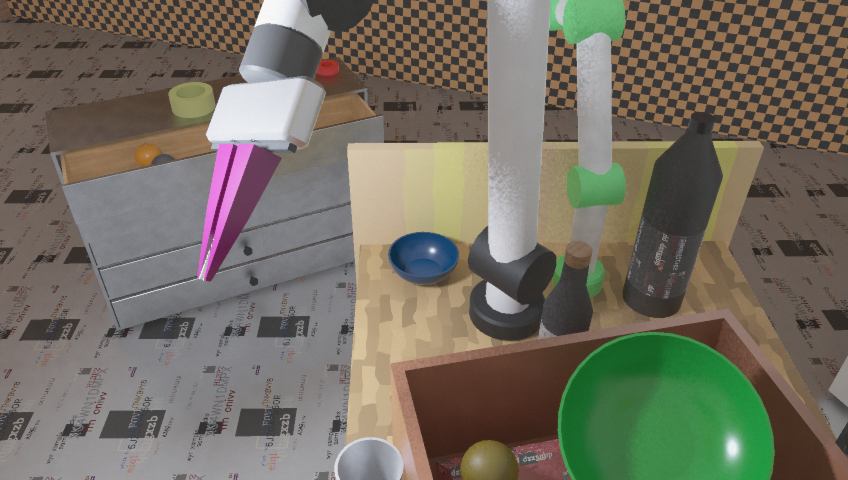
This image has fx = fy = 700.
The estimated distance from the spot at pixel (265, 144) to the bottle at (674, 221) is 0.580 m.
The distance from the ball at (489, 462) to the bowl at (423, 257) is 0.516 m.
The bottle at (674, 221) has a depth from the camera of 0.939 m.
Going straight from the spot at pixel (256, 151) to the spot at pixel (369, 199) covers 0.525 m.
